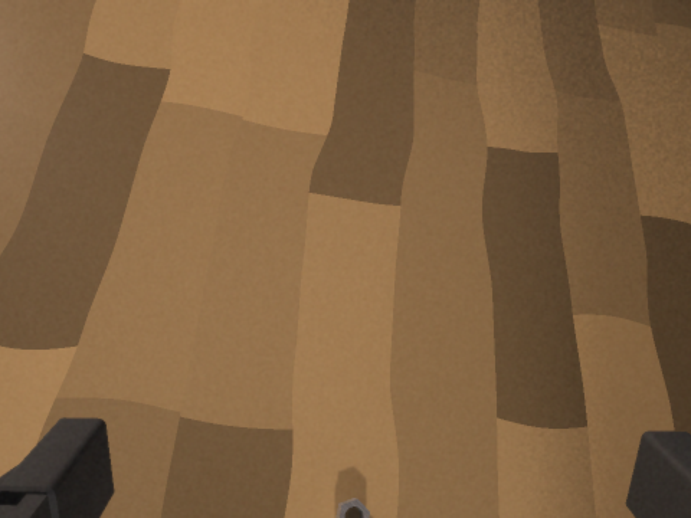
Where along the depth axis is the nut located at (350, 504), counting from the camera, in metres? Tell me briefly.
Roughly 0.207 m.
Depth of the spot at (671, 305) from the viewer, in metres? Tell me briefly.
Roughly 0.292 m.
So how far away from us is the spot at (192, 127) in this picture, in metres? Tell me briefly.
Maybe 0.268 m.
Distance, the spot at (385, 117) to the nut located at (350, 504), in metres? Tell me briefly.
Estimated: 0.216 m.
Say whether the spot at (409, 369) sits closer to the lens than the spot at (385, 117) does.
Yes
I need to know which of the spot at (310, 370) and the spot at (550, 200) is farther from the camera. Tell me briefly.
The spot at (550, 200) is deeper.
Range to the spot at (35, 158), in metres? Tell me briefly.
The depth is 0.241 m.
